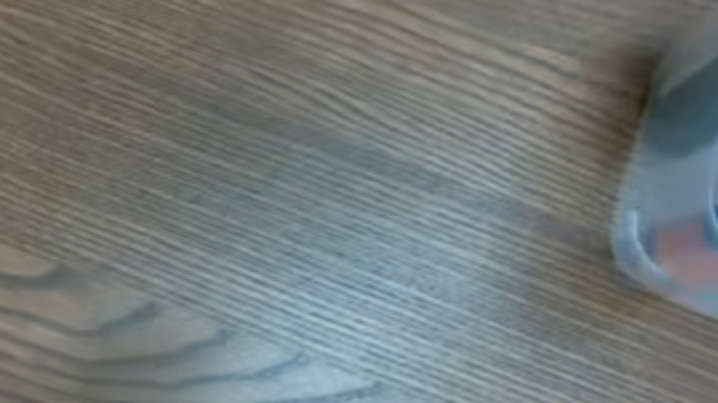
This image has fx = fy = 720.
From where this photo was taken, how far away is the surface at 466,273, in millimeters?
305 mm.
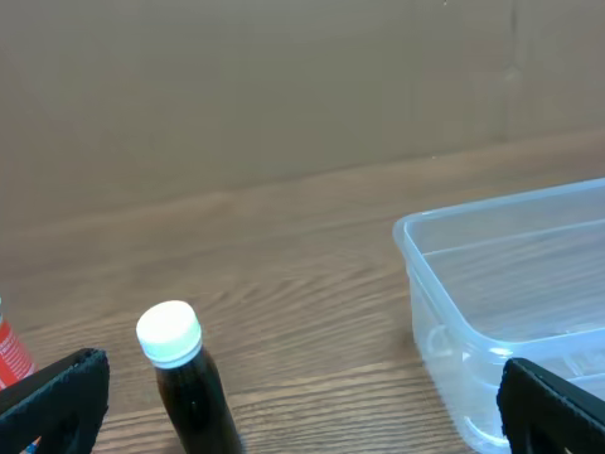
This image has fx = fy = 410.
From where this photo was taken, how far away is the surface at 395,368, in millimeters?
297 mm.
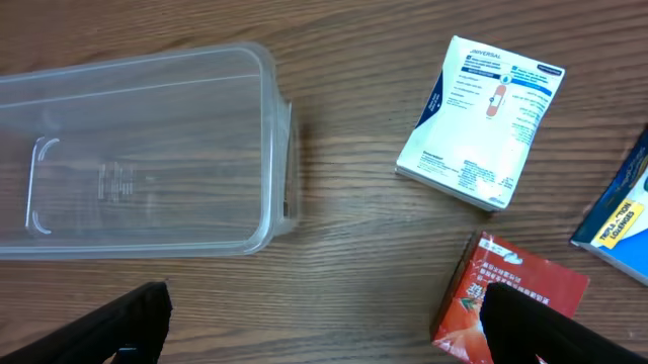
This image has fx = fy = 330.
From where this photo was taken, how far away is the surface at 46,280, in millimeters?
329 mm.
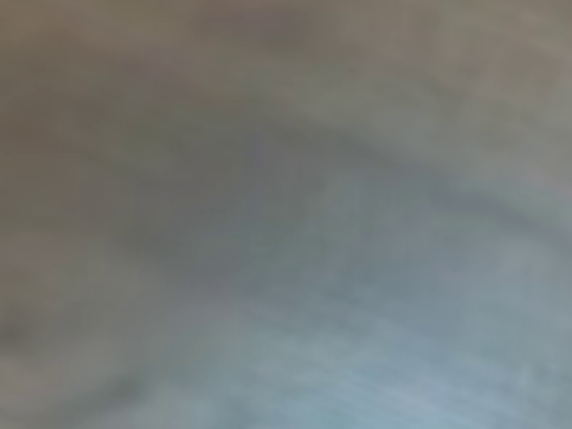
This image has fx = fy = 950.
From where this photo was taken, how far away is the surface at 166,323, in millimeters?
273 mm.
